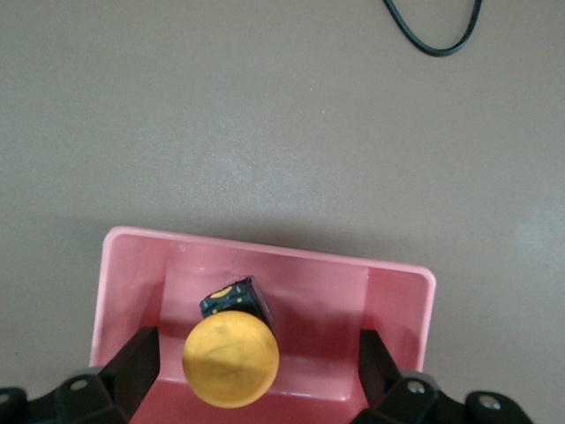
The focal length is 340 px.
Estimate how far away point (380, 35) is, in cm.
22.0
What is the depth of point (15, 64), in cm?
20.6
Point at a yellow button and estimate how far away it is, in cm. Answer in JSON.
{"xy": [230, 355], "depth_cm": 13.5}
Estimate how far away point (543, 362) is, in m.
0.228
